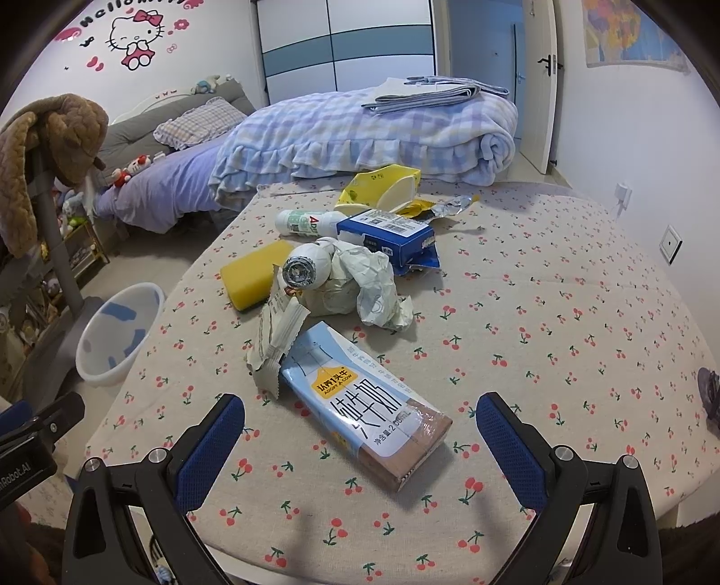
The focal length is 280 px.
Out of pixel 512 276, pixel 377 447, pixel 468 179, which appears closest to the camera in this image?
pixel 377 447

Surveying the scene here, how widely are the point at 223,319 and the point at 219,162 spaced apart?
0.52m

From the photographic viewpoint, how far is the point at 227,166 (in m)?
0.52

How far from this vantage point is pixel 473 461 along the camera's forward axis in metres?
0.15

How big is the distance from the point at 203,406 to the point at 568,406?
11.63 inches

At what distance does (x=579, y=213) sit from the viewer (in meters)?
0.39

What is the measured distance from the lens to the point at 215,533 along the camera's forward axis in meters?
0.12

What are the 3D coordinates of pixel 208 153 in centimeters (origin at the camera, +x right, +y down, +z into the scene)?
(-49.1, -52.1, 67.0)

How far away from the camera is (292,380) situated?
0.550 feet

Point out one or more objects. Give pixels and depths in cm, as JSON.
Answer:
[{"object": "torn wrapper", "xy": [275, 342], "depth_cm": 17.3}, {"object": "light blue milk carton", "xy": [365, 401], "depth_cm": 15.5}, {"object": "blue box", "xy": [387, 234], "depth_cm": 26.0}, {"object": "cherry-print tablecloth", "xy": [563, 315], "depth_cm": 23.1}, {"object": "yellow carton", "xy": [383, 189], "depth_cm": 34.6}]

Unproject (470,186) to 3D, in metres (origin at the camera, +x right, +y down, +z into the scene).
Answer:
(0.203, -0.244, 0.450)

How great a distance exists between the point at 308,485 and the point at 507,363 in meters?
0.18

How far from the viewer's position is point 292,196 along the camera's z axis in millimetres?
471

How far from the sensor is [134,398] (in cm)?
19.4

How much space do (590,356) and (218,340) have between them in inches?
14.03

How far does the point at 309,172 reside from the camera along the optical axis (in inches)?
18.77

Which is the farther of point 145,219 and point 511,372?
point 145,219
